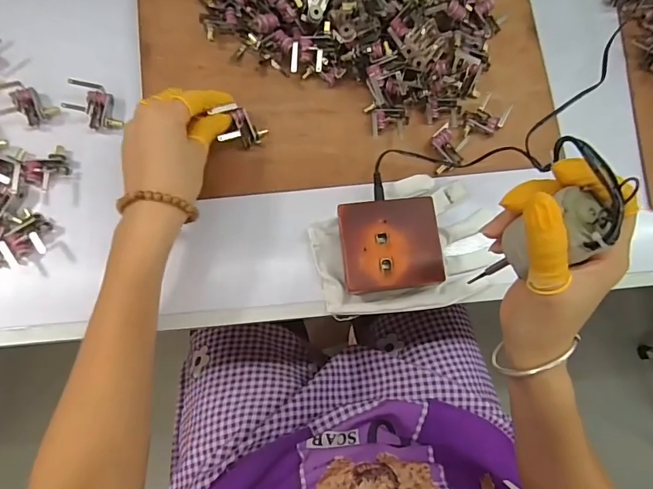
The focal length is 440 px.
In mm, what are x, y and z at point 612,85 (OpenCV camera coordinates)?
(302, -168, 443)

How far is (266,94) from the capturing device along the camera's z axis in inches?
16.90

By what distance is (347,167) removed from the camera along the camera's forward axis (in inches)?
16.18

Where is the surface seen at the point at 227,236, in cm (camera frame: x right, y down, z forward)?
(-8.9, -0.7, 40.7)

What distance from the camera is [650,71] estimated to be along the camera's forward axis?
17.05 inches

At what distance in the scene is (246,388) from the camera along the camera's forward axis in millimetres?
501

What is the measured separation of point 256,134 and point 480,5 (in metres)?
0.26

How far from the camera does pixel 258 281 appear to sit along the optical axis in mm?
399

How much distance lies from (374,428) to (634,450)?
3.790 ft

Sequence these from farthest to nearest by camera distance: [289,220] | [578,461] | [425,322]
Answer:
[425,322] > [289,220] > [578,461]

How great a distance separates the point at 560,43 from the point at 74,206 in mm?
520

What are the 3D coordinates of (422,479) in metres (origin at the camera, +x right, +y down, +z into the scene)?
(0.084, 0.205, 0.364)

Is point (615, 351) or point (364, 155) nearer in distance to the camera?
point (364, 155)

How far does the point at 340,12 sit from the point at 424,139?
136mm

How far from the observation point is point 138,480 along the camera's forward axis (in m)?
0.33

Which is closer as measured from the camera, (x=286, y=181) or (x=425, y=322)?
(x=286, y=181)

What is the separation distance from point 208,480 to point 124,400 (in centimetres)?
16.3

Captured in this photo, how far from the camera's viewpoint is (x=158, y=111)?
347 mm

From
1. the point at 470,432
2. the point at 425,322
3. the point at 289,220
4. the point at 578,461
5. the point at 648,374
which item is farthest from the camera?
the point at 648,374

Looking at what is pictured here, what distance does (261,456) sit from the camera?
0.45 m

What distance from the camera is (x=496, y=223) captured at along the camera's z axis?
270 millimetres

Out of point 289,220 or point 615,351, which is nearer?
point 289,220

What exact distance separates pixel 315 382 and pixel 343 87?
0.32 m
